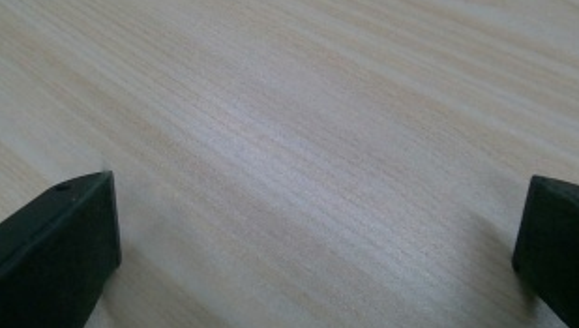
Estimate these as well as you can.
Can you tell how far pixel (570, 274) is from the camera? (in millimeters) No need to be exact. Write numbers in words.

sixty-nine millimetres

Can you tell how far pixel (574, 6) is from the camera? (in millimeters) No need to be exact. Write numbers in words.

one hundred thirty-seven millimetres

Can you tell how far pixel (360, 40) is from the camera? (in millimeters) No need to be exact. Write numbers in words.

one hundred twenty-nine millimetres

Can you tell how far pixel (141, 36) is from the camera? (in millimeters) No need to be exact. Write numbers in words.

one hundred twenty-seven millimetres

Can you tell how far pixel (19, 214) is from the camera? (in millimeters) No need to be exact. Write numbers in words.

sixty-five millimetres

